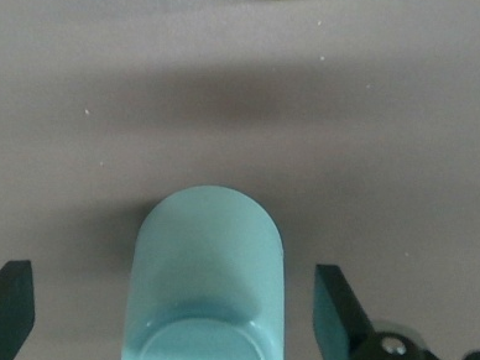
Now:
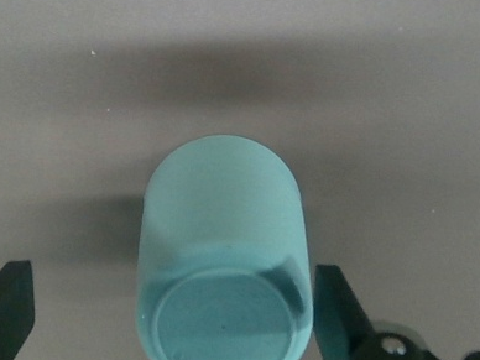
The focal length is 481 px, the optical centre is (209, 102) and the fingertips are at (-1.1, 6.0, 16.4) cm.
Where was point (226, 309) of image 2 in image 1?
[204, 355]
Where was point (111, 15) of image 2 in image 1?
[104, 75]
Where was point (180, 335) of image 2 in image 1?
out of view
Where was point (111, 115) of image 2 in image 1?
[109, 145]
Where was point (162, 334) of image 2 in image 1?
out of view
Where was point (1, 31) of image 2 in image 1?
[3, 89]
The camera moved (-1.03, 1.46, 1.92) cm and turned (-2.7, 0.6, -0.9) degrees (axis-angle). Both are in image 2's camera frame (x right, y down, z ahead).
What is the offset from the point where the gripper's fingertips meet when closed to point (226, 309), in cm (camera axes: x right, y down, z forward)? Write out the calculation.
Match in image 1: (204, 355)
Lens distortion: small
Without the rotation = (204, 355) rotated by (2.7, -0.6, 0.9) degrees = (195, 327)
Disparity in x = 195 − 226 = -31 px
Pixels from centre = 195 − 209 = -14 px
Depth = (focal length × move right − pixels from centre × move ahead) / disparity = (481 × (-1.03) − (-14) × 1.92) / (-31) = (-495.43 − (-26.88)) / (-31) = -468.55 / (-31) = 15.1 cm
Right of the camera = (x − centre x) × depth / focal length = (226 − 209) × 15.1 / 481 = 0.5 cm
Down from the camera = (y − centre y) × depth / focal length = (309 − 102) × 15.1 / 481 = 6.5 cm
From the fingertips = (right, down, depth) − fingertips = (0.5, 6.5, 15.1) − (-1.1, 6.0, 16.4) = (1.6, 0.5, -1.3) cm
Between the fingers? yes
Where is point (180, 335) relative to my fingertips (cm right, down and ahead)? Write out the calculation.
Match in image 1: out of view, so can't triangulate
Estimated depth ≈ 14.5 cm
Right of the camera = (x − centre x) × depth / focal length = (180 − 209) × 14.5 / 481 = -0.9 cm
Down from the camera = (y − centre y) × depth / focal length = (335 − 102) × 14.5 / 481 = 7.0 cm
From the fingertips = (right, down, depth) − fingertips = (-0.9, 7.0, 14.5) − (-1.1, 6.0, 16.4) = (0.2, 1.0, -1.9) cm
Between the fingers? yes
